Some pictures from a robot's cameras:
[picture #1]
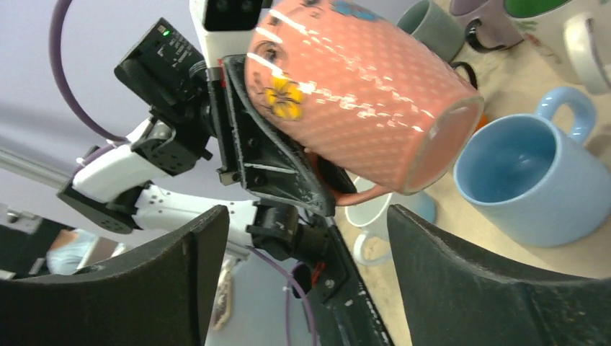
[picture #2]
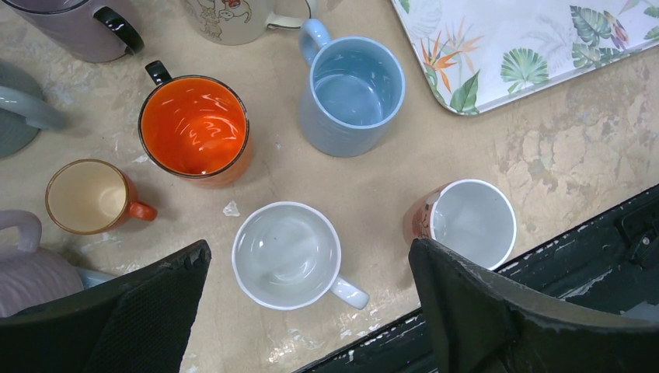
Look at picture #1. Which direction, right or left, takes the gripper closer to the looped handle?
right
